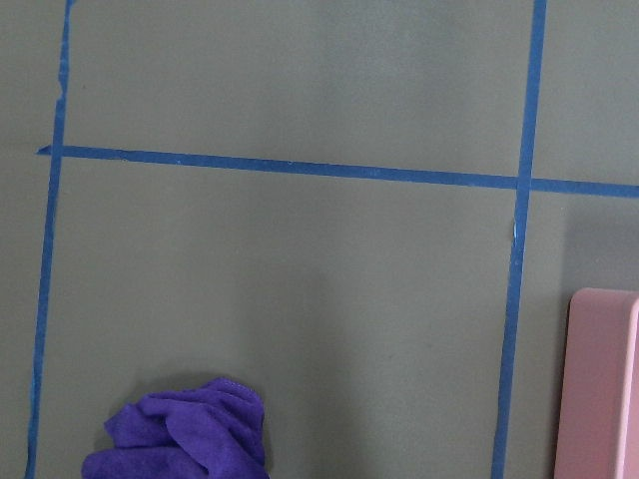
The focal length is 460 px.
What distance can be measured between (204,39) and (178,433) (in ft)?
1.074

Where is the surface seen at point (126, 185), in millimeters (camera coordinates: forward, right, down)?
(404, -170, -46)

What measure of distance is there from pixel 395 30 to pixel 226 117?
0.160 m

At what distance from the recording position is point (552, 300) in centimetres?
37.2

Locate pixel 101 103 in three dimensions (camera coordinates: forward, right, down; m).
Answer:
(0.407, -0.193, -0.119)

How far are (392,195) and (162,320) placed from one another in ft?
0.742

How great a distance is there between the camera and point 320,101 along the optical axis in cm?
39.0

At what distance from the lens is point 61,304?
0.410m

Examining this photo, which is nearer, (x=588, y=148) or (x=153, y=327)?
(x=588, y=148)

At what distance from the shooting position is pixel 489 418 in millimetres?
377

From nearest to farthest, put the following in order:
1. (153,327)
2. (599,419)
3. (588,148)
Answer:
1. (599,419)
2. (588,148)
3. (153,327)

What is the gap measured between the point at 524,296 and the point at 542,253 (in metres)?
0.038

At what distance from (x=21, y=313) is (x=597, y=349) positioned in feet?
1.534

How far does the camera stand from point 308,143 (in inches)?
15.37

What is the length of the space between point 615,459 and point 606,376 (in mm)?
49

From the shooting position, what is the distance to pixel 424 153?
0.382 metres

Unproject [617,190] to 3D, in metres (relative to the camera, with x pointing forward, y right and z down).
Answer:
(0.368, 0.237, -0.038)

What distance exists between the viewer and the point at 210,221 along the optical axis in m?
0.398

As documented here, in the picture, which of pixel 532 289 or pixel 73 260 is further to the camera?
pixel 73 260

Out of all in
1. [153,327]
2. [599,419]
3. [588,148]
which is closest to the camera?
[599,419]

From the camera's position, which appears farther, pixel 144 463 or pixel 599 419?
pixel 144 463

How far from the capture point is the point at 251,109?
1.295 ft

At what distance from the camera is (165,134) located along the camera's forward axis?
15.80 inches
